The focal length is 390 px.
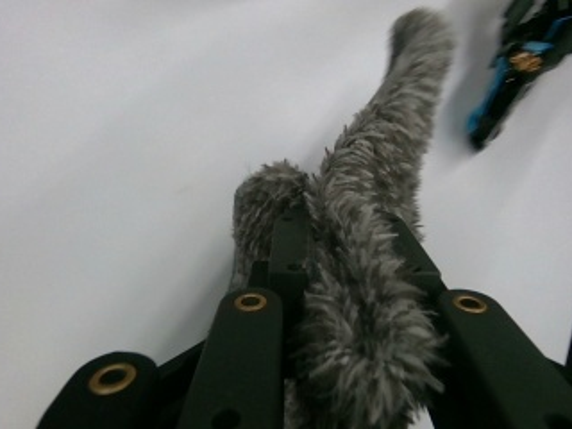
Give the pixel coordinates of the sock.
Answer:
(370, 222)

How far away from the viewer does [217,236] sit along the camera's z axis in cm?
24.4

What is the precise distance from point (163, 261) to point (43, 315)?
6.9 centimetres

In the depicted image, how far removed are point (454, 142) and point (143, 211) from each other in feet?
0.74

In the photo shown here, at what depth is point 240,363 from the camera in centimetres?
5.8

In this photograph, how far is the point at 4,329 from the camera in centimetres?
21.4

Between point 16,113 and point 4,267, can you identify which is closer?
point 4,267

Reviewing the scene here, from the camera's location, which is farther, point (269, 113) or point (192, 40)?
point (192, 40)

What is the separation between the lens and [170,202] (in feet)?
0.83

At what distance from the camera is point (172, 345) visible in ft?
0.70

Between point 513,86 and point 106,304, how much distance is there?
0.30 meters

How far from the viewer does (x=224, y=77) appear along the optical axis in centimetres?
30.0

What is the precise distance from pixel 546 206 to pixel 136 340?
282 millimetres

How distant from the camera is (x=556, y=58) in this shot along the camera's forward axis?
25.9cm

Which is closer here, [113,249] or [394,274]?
[394,274]

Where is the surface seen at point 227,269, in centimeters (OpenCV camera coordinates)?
(-3.5, 3.3, 23.6)

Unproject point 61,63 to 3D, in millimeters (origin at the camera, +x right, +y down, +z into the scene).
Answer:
(-169, -114, 297)

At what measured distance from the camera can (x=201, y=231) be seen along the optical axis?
0.24 m
